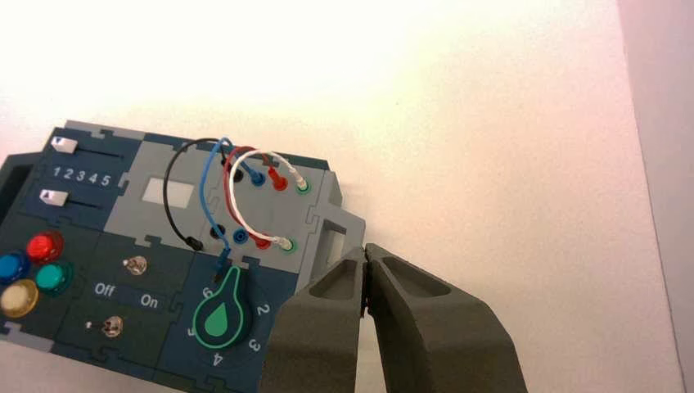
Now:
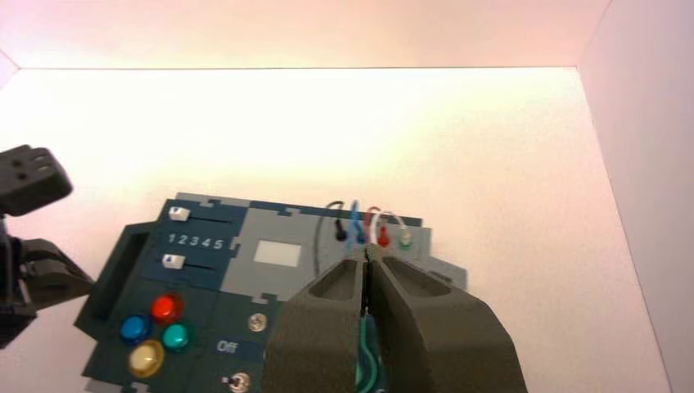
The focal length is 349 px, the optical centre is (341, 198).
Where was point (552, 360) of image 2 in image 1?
[556, 320]
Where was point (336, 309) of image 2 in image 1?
on the gripper
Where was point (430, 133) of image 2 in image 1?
[435, 63]
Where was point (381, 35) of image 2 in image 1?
out of view
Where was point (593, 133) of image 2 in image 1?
[625, 64]
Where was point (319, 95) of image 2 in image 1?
[305, 16]
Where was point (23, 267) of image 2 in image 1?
out of view
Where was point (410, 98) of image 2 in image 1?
[413, 21]
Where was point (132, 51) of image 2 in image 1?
out of view
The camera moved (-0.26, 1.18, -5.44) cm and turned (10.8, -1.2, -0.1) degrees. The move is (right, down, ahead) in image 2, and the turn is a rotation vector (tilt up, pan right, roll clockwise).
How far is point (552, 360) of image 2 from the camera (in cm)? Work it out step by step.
Same point in image 1: (556, 320)
Lens distortion: small
Corrected for the turn = (556, 320) rotated by (-10.8, 1.2, 0.1) degrees = (586, 403)
Shift in y = 403 - 360 = 43 px
Pixels from centre = 403 - 198 = 205 px
Depth = (focal length * move down - pixels from centre * move ahead) / shift = (349 * 1.18 - 205 * (-5.44)) / 43 = (411.82 - (-1115.2)) / 43 = 1527.02 / 43 = 35.5 cm
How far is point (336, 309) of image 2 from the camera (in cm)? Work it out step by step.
Same point in image 1: it moves with the camera, so can't triangulate
Depth ≈ 8.1 cm
